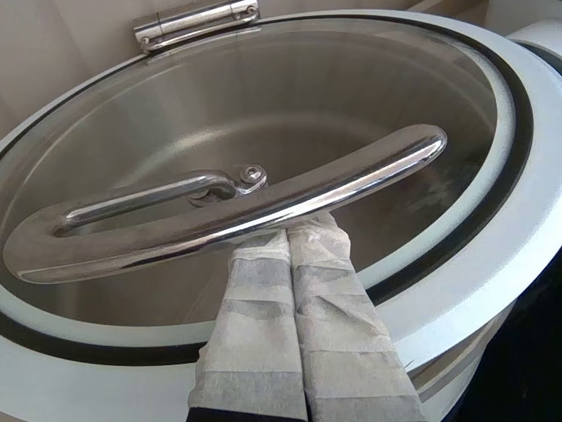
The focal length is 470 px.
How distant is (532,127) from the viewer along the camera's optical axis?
0.20 m

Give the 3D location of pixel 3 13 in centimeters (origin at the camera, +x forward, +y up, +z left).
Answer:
(37.3, 16.2, 22.7)

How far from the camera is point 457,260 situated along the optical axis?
0.16 meters

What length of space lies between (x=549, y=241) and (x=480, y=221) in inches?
0.85

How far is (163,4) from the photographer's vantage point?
1.440 feet

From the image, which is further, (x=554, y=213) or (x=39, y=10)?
(x=39, y=10)

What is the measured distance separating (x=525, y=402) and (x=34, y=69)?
459 mm

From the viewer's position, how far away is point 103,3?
0.41 meters

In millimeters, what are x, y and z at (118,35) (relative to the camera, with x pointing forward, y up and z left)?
(430, 161, 151)

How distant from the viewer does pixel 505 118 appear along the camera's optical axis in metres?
0.21

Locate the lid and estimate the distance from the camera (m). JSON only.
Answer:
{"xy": [546, 206], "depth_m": 0.167}

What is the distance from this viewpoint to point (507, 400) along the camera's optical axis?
1.000 feet

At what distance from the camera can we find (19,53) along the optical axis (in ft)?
1.29

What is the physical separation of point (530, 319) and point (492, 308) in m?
0.23

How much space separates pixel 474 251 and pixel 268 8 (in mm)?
405

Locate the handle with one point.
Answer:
[245, 210]

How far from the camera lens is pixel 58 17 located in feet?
1.30
